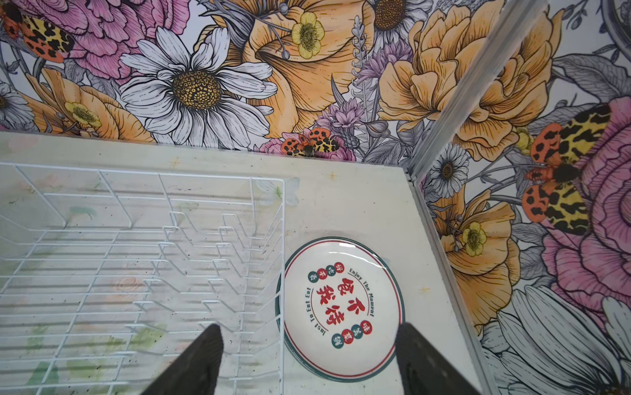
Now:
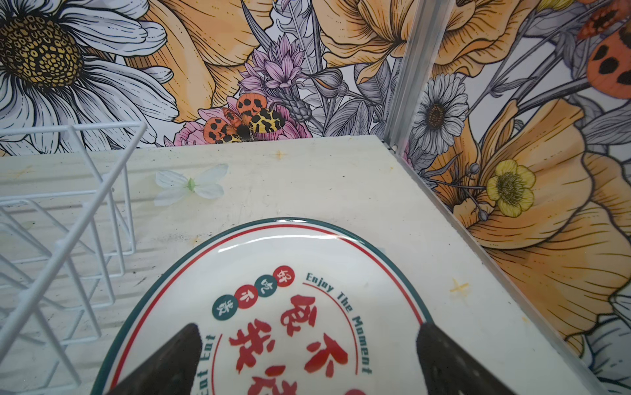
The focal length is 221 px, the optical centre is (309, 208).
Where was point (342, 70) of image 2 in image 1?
[389, 122]
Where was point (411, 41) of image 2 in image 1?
[443, 114]
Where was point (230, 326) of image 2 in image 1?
[316, 285]
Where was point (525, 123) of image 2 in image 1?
[490, 207]
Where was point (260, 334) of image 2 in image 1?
[329, 292]
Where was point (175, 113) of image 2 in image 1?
[267, 132]
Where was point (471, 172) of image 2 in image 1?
[457, 219]
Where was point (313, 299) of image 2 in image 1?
[352, 281]
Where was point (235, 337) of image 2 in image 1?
[318, 290]
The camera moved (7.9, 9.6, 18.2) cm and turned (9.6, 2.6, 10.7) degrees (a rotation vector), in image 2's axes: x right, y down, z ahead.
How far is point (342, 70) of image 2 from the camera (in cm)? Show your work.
Same point in image 1: (389, 122)
Lens distortion: small, but non-square pixels can throw off triangulation
Depth ≈ 39.3 cm
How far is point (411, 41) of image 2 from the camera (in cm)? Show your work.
Same point in image 1: (443, 114)
Lens distortion: small, but non-square pixels can throw off triangulation
Depth ≈ 37.4 cm
